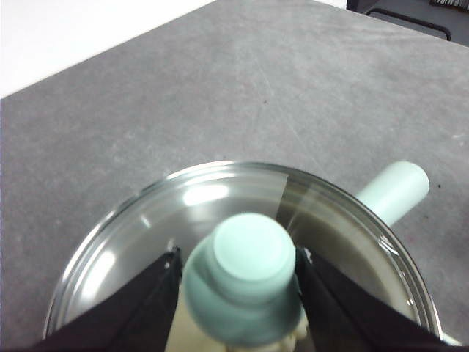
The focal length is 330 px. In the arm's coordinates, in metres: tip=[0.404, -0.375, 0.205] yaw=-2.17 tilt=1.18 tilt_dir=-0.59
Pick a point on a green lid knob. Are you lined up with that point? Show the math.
Green lid knob: at (245, 265)
Spot straight below the gripper: (239, 243)
Offset right in the image ≈ 0.002 m
Offset up in the image ≈ -0.021 m
Image right, in the arm's axes = (cos(yaw), sin(yaw)) = (cos(-2.17), sin(-2.17)) = (-0.564, -0.826)
Image up, in the arm's axes = (-sin(yaw), cos(yaw)) = (0.826, -0.564)
Move = offset right × image right + offset up × image up = 0.002 × (-0.564, -0.826) + (-0.021) × (0.826, -0.564) = (-0.018, 0.010) m
Target = tip + move = (0.404, -0.375) + (-0.018, 0.010) = (0.386, -0.365) m
Distance to move = √((-0.018)² + 0.010²) = 0.021 m
Lined up (within 0.02 m)? 0.021 ≥ 0.02, so no
